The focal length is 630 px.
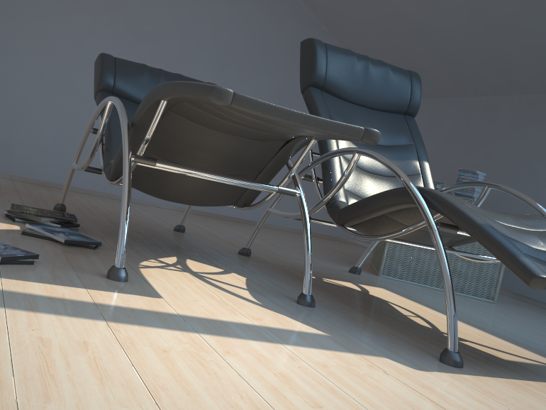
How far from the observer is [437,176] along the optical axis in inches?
221

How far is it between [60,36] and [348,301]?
350cm

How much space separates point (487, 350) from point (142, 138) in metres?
1.58

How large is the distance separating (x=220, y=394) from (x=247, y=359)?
11.6 inches

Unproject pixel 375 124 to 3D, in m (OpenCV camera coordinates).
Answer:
(0.55, -0.44, 3.45)

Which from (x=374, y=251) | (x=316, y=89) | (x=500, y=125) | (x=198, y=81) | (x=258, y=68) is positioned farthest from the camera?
(x=258, y=68)

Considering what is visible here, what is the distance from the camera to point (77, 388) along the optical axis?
44.8 inches

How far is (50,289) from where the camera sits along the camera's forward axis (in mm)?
1799

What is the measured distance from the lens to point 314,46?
3344 millimetres

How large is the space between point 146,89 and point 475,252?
2258 millimetres

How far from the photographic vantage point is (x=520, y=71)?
15.4 feet

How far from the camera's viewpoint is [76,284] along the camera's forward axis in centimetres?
194

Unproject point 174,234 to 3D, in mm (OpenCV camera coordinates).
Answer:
(-604, 180, 3815)

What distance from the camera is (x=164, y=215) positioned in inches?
194

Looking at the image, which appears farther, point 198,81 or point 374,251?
point 374,251

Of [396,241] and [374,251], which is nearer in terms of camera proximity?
[396,241]

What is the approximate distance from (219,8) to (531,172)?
292cm

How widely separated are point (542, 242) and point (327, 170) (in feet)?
3.47

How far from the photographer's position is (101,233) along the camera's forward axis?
3.18 meters

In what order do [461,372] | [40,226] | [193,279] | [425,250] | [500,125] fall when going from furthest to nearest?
[500,125]
[425,250]
[40,226]
[193,279]
[461,372]

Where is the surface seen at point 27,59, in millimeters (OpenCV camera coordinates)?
(-1960, -1158, 4917)

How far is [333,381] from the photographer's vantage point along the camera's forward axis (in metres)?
1.55

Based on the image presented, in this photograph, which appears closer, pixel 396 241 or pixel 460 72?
pixel 396 241
